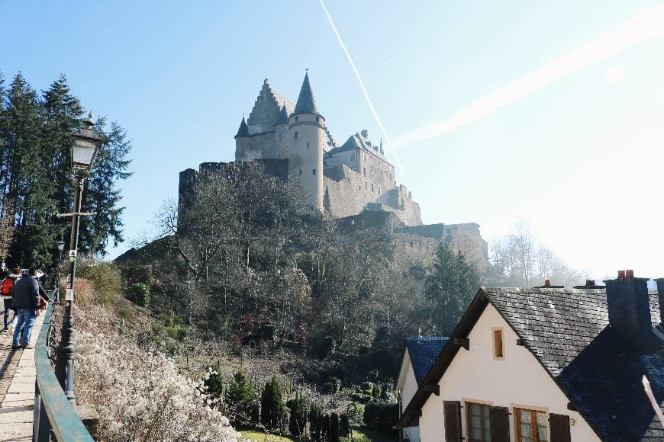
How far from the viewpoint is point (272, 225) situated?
4709 centimetres

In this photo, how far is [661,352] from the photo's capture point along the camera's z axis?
412 inches

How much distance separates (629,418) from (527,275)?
61.4 metres

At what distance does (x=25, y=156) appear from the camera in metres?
31.2

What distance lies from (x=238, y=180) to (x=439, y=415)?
40118mm

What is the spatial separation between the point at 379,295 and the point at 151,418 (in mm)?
34298

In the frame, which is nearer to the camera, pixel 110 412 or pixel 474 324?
pixel 110 412

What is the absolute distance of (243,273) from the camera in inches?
1401

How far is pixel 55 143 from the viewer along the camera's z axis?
3428cm

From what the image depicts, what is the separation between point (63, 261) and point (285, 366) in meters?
13.4

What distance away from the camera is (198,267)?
35.3m

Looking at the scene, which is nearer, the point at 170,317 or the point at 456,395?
the point at 456,395

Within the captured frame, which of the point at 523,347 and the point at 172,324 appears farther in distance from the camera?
the point at 172,324

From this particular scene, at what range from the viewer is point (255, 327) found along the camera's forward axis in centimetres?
3362

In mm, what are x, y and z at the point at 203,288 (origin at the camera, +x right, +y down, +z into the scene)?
(-8144, 4278, 33875)

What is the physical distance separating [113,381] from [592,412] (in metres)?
7.84

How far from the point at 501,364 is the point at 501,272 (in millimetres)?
59359

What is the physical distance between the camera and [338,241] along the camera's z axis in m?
47.2

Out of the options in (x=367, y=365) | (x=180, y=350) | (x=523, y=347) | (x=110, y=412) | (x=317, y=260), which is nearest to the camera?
(x=110, y=412)

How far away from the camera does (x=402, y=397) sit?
958 inches

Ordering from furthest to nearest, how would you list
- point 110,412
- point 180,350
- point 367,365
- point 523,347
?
point 367,365 → point 180,350 → point 523,347 → point 110,412

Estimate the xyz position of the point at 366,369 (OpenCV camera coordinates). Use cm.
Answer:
(222, 948, 3416)

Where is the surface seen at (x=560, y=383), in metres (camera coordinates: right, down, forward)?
(3.98, 2.84, 9.32)
